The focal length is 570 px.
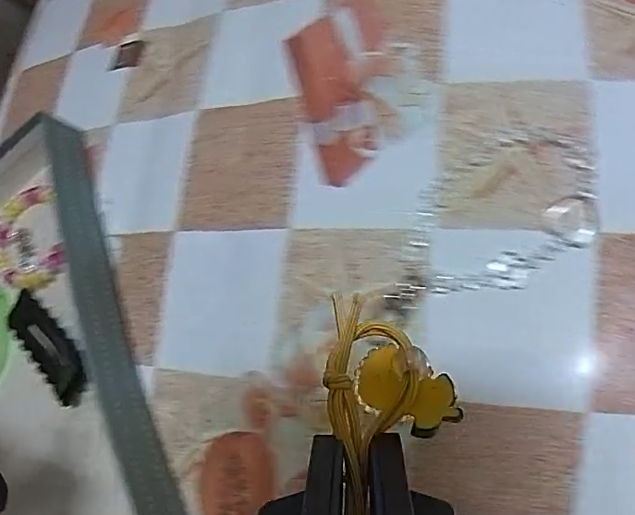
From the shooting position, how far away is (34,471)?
27.1 cm

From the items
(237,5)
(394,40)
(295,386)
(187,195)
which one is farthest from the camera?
(237,5)

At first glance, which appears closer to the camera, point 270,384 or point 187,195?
point 270,384

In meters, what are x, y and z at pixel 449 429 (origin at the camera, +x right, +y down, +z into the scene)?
(0.048, 0.063, 0.197)

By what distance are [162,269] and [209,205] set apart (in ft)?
0.127

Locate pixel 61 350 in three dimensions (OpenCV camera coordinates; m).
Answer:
(-0.134, 0.046, 0.274)

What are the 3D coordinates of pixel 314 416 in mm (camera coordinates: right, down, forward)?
(-1, 63, 220)

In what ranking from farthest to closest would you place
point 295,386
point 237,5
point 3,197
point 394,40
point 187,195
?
point 3,197
point 237,5
point 187,195
point 394,40
point 295,386

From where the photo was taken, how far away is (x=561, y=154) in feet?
0.673

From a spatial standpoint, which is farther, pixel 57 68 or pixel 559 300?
pixel 57 68

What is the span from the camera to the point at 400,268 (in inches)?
8.72

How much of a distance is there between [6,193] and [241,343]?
8.17 inches

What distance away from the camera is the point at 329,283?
232 mm

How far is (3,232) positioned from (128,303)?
0.396 ft

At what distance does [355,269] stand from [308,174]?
0.050 metres

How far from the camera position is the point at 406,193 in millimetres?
228

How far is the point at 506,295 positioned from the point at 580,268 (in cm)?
3.0

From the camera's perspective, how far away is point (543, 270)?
198mm

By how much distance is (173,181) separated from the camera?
0.282m

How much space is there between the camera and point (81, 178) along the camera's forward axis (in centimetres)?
29.7

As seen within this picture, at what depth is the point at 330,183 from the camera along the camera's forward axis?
24.4 centimetres

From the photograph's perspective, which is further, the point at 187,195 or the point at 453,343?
the point at 187,195

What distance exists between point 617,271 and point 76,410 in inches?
10.15
